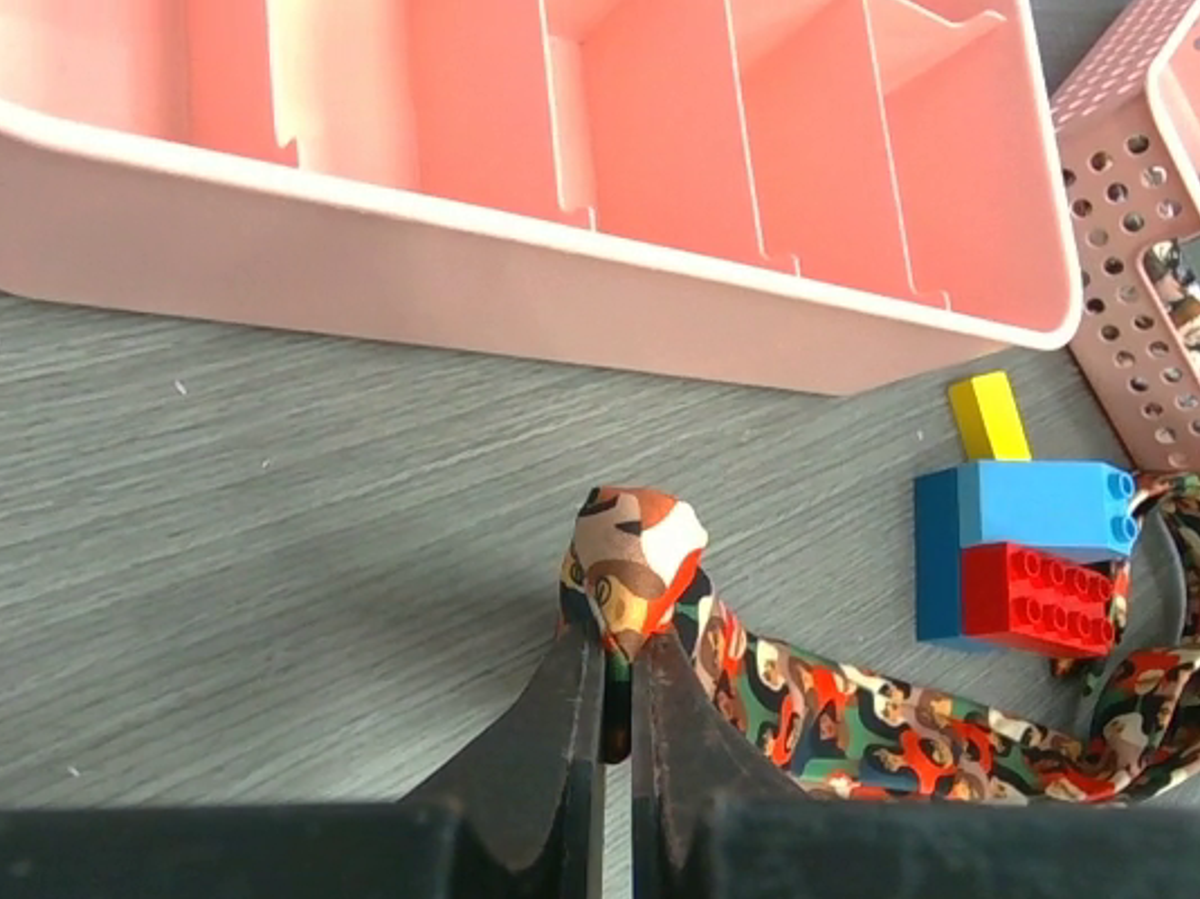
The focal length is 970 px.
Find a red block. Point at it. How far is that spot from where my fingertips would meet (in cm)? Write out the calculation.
Where the fingertips would meet: pixel (608, 652), depth ≈ 14.9 cm
Red block: pixel (1037, 598), depth ≈ 34.1 cm
Ahead = object depth − fingertip depth = 34.1 − 14.9 = 19.2 cm
Right of the fingertips ≈ 14.7 cm
Down from the fingertips ≈ 0.5 cm
Straight-line distance = √(ahead² + right² + down²) = √(19.2² + 14.7² + 0.5²) = 24.2 cm
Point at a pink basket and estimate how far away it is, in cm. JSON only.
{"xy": [1142, 149], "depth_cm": 38.2}
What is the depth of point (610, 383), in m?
0.294
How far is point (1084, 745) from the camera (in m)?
0.399
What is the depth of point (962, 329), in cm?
26.1
